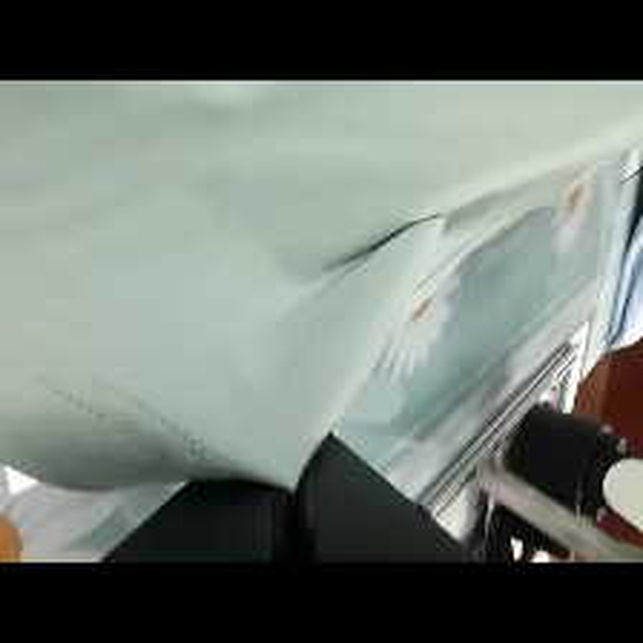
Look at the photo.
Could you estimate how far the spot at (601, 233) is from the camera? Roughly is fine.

about 811 mm

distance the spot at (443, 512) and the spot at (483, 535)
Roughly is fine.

about 146 mm

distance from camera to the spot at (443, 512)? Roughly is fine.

about 600 mm

